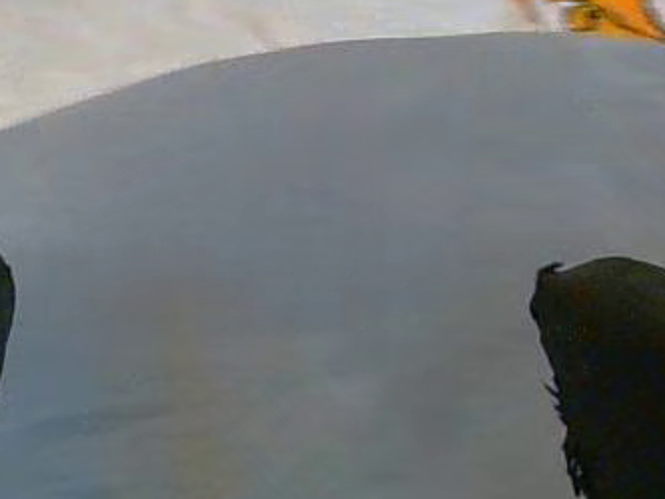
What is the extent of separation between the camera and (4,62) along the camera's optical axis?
2.119ft

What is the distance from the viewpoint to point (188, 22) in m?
0.712

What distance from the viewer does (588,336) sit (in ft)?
0.321

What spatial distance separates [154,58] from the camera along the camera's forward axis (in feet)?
2.131

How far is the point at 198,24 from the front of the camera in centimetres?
70.7

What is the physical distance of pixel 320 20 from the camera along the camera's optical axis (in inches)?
27.76

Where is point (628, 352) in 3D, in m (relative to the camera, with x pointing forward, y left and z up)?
(0.090, -0.030, -0.011)

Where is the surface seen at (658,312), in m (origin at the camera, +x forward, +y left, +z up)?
(0.089, -0.033, -0.006)

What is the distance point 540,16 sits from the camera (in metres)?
0.681

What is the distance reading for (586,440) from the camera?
0.319 ft

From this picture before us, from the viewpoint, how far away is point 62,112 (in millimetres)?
218

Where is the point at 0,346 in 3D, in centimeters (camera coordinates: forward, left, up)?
(9.2, 3.9, -1.2)
